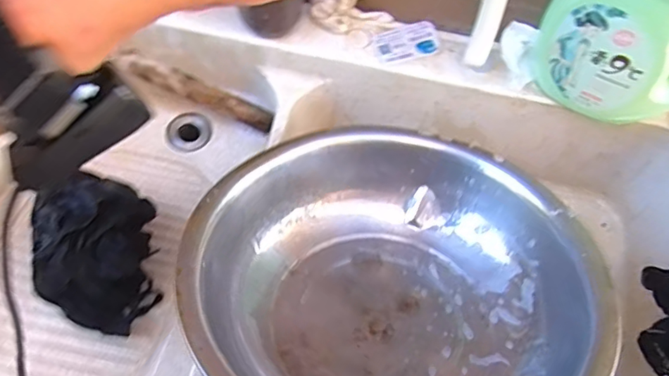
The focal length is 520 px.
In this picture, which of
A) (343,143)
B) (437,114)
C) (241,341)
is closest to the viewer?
(241,341)

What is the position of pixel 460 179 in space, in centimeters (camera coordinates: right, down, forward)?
(15.9, -1.0, 65.2)

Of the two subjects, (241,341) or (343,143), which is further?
(343,143)

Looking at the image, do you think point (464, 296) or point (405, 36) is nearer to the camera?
point (464, 296)

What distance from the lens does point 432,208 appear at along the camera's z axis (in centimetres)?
67.5

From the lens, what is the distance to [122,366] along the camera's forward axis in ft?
1.76

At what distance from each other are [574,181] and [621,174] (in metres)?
0.07

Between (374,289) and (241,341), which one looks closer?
(241,341)

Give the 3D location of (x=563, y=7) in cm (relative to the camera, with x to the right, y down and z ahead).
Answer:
(25.2, -19.9, 56.8)

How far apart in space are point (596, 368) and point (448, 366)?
156 mm

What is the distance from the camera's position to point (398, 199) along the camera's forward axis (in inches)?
26.87

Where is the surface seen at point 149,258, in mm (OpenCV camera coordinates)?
(-213, 81, 595)

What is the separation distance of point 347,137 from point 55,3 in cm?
47.4

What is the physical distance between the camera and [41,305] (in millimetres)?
560

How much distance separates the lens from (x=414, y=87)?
0.69 metres

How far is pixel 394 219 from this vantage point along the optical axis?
2.236 feet

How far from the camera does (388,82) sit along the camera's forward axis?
0.69 meters

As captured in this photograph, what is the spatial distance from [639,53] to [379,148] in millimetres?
305

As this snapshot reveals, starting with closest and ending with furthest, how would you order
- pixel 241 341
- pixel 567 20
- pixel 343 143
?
pixel 241 341, pixel 567 20, pixel 343 143

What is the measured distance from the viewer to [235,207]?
1.902ft

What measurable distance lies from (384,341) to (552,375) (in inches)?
6.70

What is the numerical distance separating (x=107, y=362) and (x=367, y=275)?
30.3 cm

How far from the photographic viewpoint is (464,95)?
68.9 centimetres
